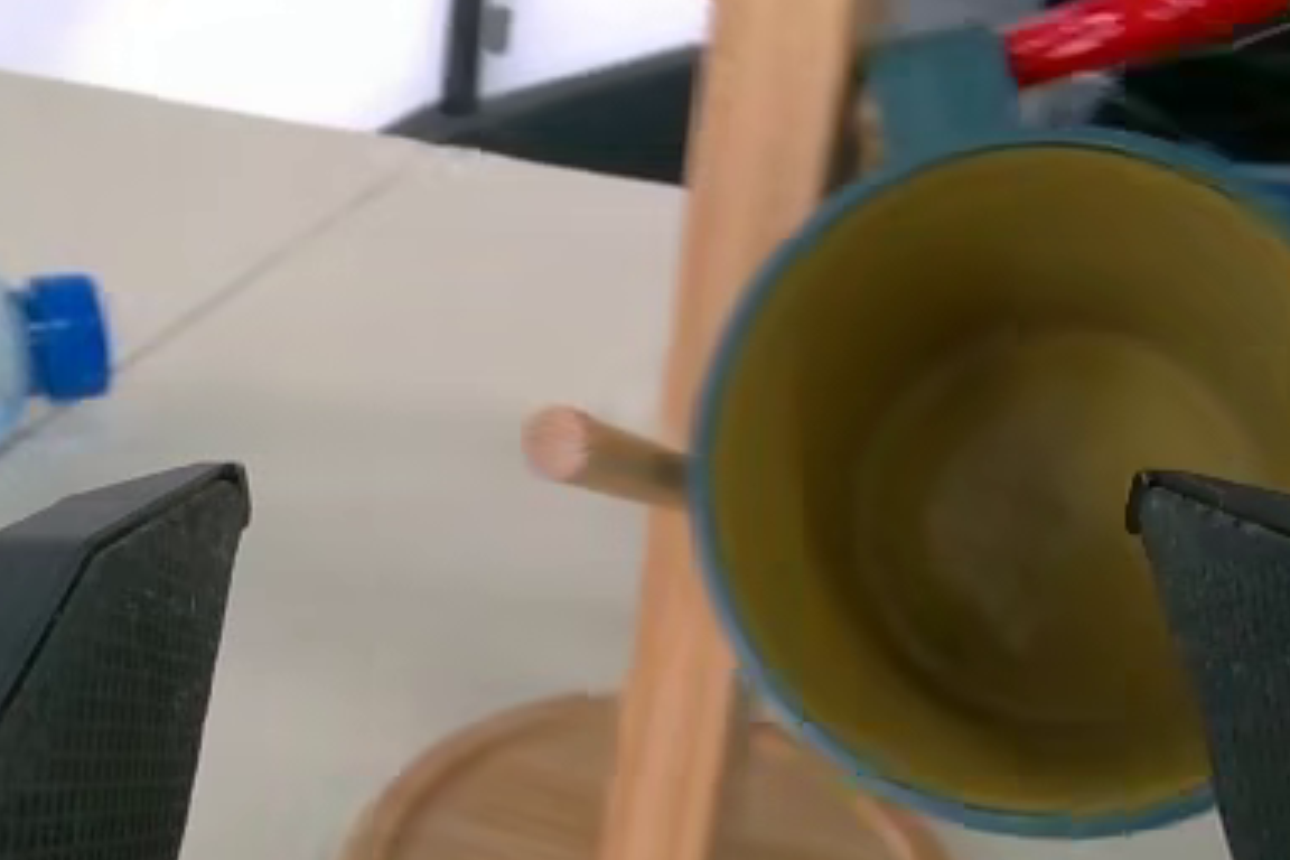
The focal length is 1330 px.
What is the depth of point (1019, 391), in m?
0.18
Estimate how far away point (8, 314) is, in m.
0.39
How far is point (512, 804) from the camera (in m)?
0.28
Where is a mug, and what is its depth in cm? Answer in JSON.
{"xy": [1026, 317], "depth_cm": 18.0}
